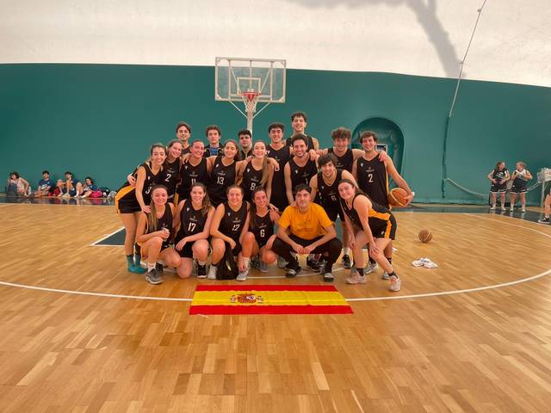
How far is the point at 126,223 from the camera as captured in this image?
15.3 ft

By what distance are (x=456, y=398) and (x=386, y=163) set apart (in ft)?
9.59

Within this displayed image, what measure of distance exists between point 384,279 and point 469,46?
1180 cm

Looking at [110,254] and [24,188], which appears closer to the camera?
[110,254]

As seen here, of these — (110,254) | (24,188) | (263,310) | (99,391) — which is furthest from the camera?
(24,188)

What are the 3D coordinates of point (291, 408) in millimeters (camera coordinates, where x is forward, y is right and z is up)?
(2076, 81, -1021)

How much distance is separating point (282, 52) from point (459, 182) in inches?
285

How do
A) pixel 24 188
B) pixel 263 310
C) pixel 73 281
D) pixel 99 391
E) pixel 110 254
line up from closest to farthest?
pixel 99 391 < pixel 263 310 < pixel 73 281 < pixel 110 254 < pixel 24 188

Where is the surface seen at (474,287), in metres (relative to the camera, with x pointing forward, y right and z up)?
(4.34, 2.11, -0.86)

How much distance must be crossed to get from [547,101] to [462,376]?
47.4 ft

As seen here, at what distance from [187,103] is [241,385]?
12.0 m

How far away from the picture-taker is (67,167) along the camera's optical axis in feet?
43.2

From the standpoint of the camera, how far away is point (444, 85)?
13.5m

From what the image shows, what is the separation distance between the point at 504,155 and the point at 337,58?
21.1 feet

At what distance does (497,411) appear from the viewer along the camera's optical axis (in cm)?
208

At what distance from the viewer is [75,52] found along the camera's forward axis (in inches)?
510

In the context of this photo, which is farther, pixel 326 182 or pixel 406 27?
pixel 406 27

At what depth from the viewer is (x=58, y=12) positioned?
12.8 meters

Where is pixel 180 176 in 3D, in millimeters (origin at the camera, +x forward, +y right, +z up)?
(4828, -1119, 349)

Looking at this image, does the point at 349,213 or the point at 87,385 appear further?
the point at 349,213

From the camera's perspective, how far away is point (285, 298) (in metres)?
3.80

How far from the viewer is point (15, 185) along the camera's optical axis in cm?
1259

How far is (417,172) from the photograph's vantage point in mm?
13594
